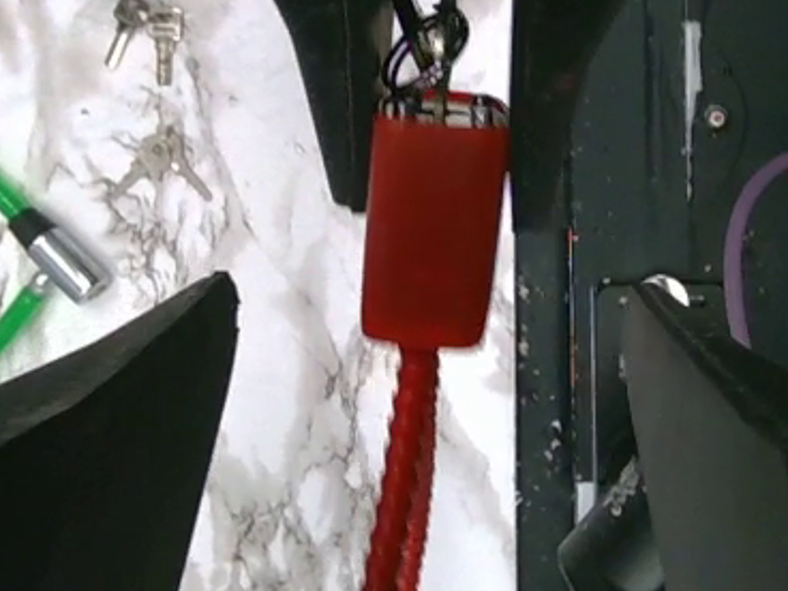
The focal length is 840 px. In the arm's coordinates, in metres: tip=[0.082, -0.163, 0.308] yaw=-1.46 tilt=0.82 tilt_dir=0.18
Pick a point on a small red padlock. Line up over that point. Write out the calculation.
Small red padlock: pixel (440, 155)
Spot straight below the gripper: (430, 304)
Gap right in the image ≈ 0.006 m
Gap up in the image ≈ 0.027 m
Image right, in the arm's axes = (cos(yaw), sin(yaw)) = (cos(-1.46), sin(-1.46)) = (0.111, -0.994)
Image up, in the arm's axes = (-sin(yaw), cos(yaw)) = (0.994, 0.111)
Move = gap right × image right + gap up × image up = 0.006 × (0.111, -0.994) + 0.027 × (0.994, 0.111) = (0.028, -0.003) m
New position = tip + move = (0.082, -0.163) + (0.028, -0.003) = (0.110, -0.166) m
Distance to move = √(0.028² + (-0.003)²) = 0.028 m
Already lined up (within 0.02 m)? 0.028 ≥ 0.02, so no
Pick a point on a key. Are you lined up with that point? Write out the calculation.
Key: pixel (129, 11)
Spot straight below the gripper: (430, 304)
Gap right in the image ≈ -0.197 m
Gap up in the image ≈ 0.102 m
Image right, in the arm's axes = (cos(yaw), sin(yaw)) = (cos(-1.46), sin(-1.46)) = (0.111, -0.994)
Image up, in the arm's axes = (-sin(yaw), cos(yaw)) = (0.994, 0.111)
Move = gap right × image right + gap up × image up = -0.197 × (0.111, -0.994) + 0.102 × (0.994, 0.111) = (0.080, 0.207) m
New position = tip + move = (0.082, -0.163) + (0.080, 0.207) = (0.162, 0.044) m
Distance to move = √(0.080² + 0.207²) = 0.222 m
Lined up (within 0.02 m)? 0.222 ≥ 0.02, so no
